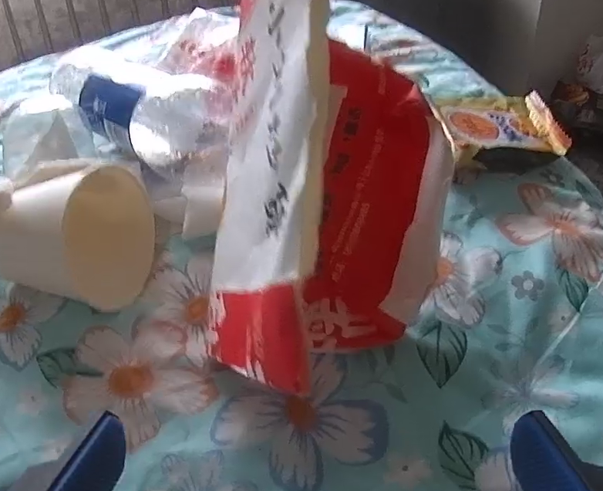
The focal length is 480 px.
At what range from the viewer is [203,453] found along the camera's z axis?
17.7cm

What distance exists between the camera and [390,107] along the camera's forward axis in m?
0.205

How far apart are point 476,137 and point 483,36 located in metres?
1.247

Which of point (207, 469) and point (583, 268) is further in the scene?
point (583, 268)

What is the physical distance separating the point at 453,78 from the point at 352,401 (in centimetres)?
30.4

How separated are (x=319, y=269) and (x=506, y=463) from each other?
0.120 m

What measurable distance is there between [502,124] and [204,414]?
0.270 m

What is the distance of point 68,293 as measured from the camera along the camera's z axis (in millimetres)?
211

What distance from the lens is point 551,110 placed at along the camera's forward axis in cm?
123.6

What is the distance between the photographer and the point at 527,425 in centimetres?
9.7

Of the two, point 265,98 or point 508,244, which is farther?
point 508,244

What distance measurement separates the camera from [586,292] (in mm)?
230

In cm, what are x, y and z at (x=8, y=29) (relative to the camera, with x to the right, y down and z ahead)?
(-136.5, -104.2, 175.2)

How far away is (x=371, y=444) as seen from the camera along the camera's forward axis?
182 millimetres

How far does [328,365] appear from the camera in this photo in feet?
0.677

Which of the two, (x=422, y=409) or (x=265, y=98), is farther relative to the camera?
(x=422, y=409)

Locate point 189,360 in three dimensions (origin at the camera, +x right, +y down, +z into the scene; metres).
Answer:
(-0.052, 0.052, 0.209)

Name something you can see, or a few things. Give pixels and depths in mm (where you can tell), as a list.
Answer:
- crushed clear bottle (142, 115)
- yellow wrapper (504, 126): 304 mm
- floral quilted bed (281, 462): 176 mm
- cream paper cup (80, 238): 201 mm
